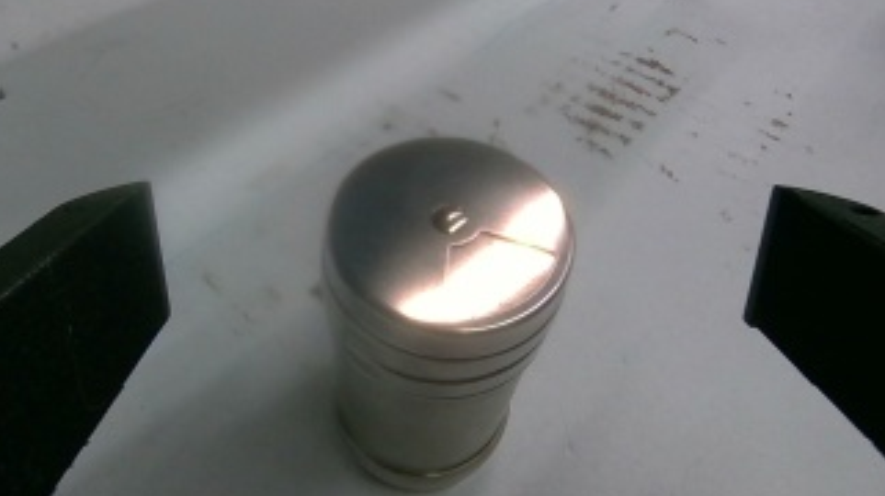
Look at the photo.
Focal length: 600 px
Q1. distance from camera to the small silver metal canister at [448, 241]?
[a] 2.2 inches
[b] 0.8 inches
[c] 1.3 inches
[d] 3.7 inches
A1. d

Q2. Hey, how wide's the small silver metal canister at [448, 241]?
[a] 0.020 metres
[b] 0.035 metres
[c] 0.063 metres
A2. b

